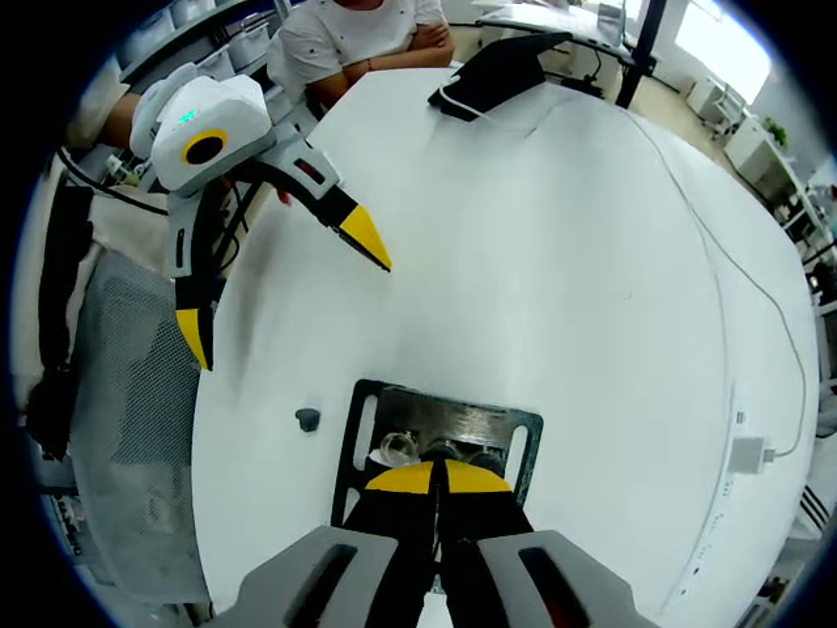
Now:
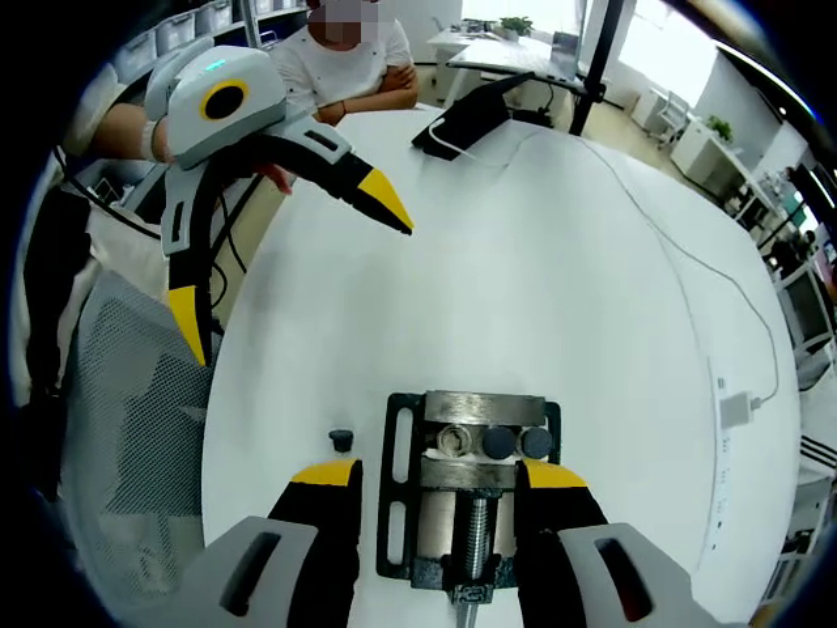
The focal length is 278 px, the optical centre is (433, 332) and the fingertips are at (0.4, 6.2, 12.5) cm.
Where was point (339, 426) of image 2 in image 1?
[308, 405]
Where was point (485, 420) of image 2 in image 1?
[437, 431]
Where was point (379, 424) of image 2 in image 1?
[345, 409]
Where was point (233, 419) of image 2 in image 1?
[224, 385]
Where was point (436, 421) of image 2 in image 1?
[386, 424]
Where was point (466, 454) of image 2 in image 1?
[407, 461]
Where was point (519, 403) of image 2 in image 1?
[482, 418]
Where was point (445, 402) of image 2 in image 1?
[399, 406]
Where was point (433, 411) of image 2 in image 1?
[384, 413]
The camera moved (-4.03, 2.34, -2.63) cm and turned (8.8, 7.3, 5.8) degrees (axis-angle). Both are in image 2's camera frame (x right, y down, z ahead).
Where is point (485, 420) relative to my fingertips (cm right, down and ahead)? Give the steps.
In image 1: (437, 431)
Lens distortion: small
With the camera's turn undone = (437, 431) rotated by (-8.8, -7.3, -5.8) degrees = (414, 484)
Shift in x = 414 − 485 = -71 px
Pixels from centre = 414 − 433 = -19 px
Depth = (focal length × move right − pixels from centre × move ahead) / shift = (278 × (-4.03) − (-19) × (-2.63)) / (-71) = (-1120.34 − 49.97) / (-71) = -1170.31 / (-71) = 16.5 cm
Right of the camera ≈ 3.3 cm
Down from the camera ≈ 5.5 cm
Offset = (right, down, depth) − fingertips = (3.3, 5.5, 16.5) − (0.4, 6.2, 12.5) = (2.9, -0.7, 4.0) cm
Between the fingers? no
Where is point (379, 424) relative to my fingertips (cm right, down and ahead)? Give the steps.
In image 1: (345, 409)
Lens distortion: small
With the camera's turn undone = (345, 409) rotated by (-8.8, -7.3, -5.8) degrees = (309, 474)
Shift in x = 309 − 379 = -70 px
Pixels from centre = 309 − 433 = -124 px
Depth = (focal length × move right − pixels from centre × move ahead) / shift = (278 × (-4.03) − (-124) × (-2.63)) / (-70) = (-1120.34 − 326.12) / (-70) = -1446.46 / (-70) = 20.7 cm
Right of the camera ≈ -4.2 cm
Down from the camera ≈ 7.2 cm
Offset = (right, down, depth) − fingertips = (-4.2, 7.2, 20.7) − (0.4, 6.2, 12.5) = (-4.6, 1.0, 8.2) cm
Between the fingers? no
